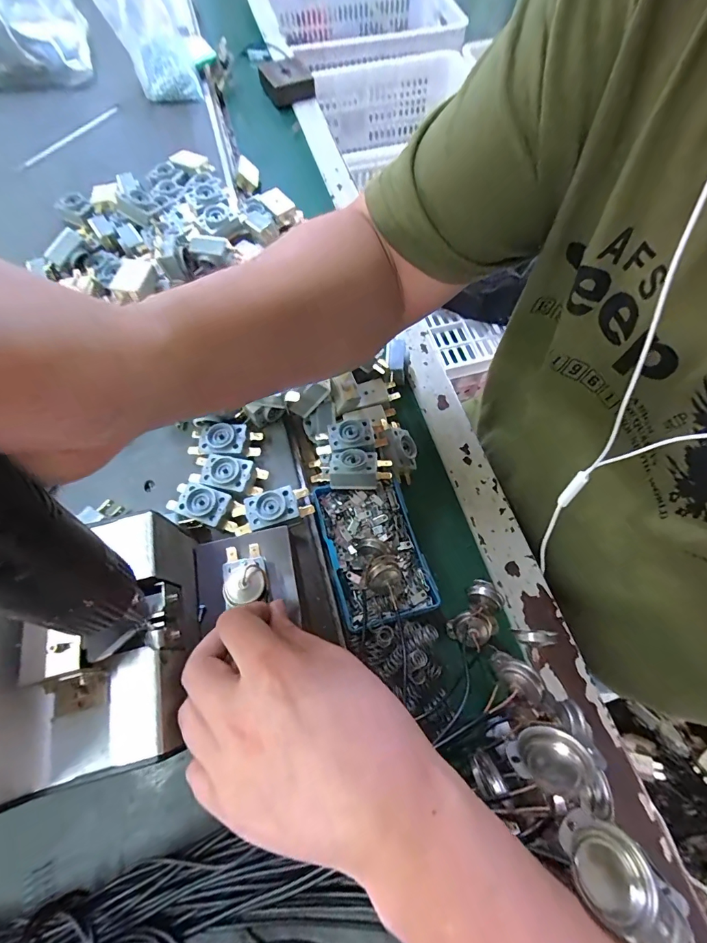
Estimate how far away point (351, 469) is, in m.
0.319
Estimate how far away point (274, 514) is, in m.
0.298
